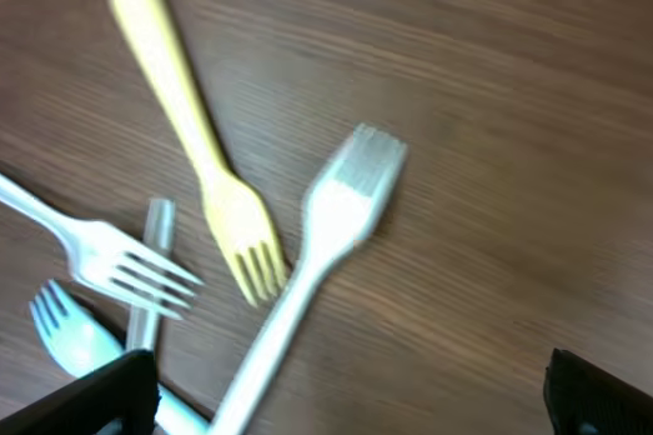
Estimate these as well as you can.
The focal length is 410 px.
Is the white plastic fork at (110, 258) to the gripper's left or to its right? The answer is left.
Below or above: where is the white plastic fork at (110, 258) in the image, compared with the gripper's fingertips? In the image, the white plastic fork at (110, 258) is above the gripper's fingertips.
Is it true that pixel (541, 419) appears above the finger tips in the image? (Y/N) N.
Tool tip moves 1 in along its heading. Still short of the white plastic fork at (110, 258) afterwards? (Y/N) Y
